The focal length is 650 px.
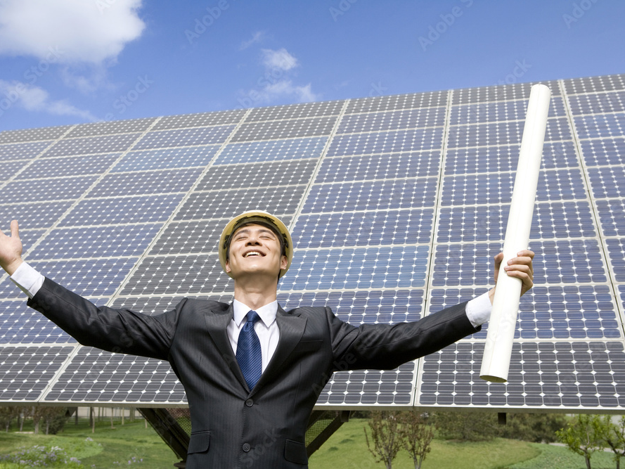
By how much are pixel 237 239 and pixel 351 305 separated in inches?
230

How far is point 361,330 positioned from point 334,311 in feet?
19.1

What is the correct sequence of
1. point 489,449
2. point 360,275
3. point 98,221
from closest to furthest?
point 360,275
point 98,221
point 489,449

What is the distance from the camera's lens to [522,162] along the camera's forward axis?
2.96 meters

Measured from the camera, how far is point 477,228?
1079 centimetres

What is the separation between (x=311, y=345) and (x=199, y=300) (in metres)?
0.74

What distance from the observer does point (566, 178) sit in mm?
11909

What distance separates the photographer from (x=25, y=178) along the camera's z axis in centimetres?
1607

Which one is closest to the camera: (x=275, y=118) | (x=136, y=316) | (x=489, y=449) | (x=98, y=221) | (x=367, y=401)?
(x=136, y=316)

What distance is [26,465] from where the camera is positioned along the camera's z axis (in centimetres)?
1326

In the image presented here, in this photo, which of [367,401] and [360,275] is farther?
[360,275]

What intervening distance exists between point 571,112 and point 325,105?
6.64 meters

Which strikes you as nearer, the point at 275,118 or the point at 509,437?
the point at 275,118

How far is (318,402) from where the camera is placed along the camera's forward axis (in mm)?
7902

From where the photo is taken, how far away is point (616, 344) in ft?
26.6

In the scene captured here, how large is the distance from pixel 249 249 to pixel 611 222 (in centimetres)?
854

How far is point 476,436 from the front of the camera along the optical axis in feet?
96.0

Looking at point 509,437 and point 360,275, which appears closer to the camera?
point 360,275

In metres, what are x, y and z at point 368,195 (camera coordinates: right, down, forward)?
(1.09, -0.76, 12.53)

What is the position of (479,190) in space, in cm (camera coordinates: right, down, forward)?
(309, -82, 1198)

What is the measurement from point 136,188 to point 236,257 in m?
11.5

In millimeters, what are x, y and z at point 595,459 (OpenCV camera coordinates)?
(10787, 8590, 24901)

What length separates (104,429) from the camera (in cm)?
3828
